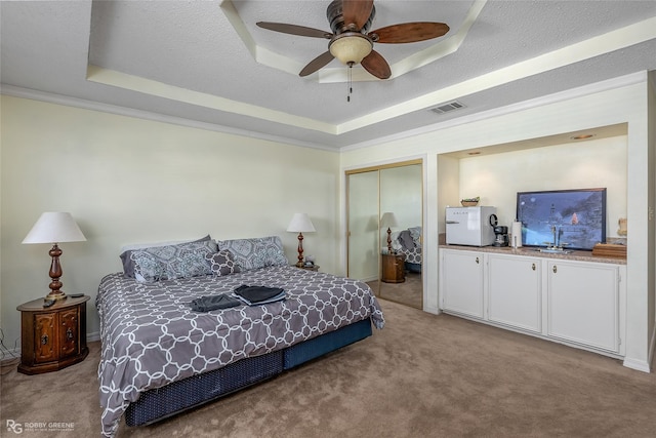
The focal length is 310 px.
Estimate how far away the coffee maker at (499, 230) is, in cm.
376.4
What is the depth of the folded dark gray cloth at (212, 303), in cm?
225.8
